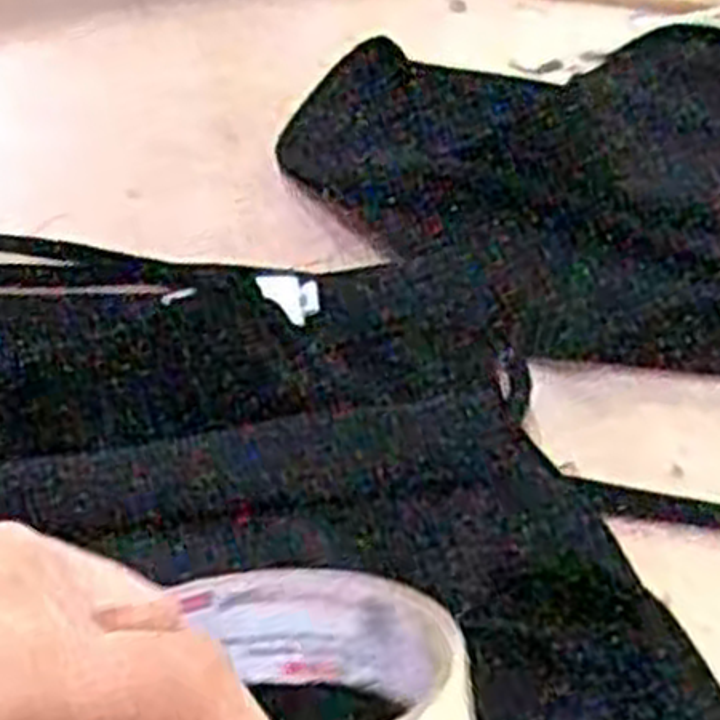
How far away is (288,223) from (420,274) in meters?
0.057

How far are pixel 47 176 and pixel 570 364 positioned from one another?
0.199 metres

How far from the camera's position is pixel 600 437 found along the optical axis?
41.8cm

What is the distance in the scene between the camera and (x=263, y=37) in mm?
504

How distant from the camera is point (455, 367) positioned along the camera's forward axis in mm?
409

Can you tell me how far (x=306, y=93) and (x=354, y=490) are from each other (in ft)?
0.621

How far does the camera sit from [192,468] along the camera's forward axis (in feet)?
1.176

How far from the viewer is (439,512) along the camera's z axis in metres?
0.380

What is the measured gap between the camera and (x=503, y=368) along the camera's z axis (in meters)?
0.417

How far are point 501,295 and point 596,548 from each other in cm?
8.9

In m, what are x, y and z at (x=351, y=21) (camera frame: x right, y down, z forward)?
(-0.003, -0.144, 0.512)

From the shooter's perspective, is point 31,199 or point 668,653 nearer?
point 668,653

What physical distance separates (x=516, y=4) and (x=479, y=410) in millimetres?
223

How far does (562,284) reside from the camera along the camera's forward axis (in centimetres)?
44.5

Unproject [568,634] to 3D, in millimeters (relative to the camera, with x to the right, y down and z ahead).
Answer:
(59, 77, 384)

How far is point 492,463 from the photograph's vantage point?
396 millimetres

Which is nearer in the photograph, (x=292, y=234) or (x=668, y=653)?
(x=668, y=653)

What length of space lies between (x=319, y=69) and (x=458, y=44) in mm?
71

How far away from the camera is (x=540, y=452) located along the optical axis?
407mm

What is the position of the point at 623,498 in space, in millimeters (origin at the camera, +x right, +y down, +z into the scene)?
(81, 41, 410)
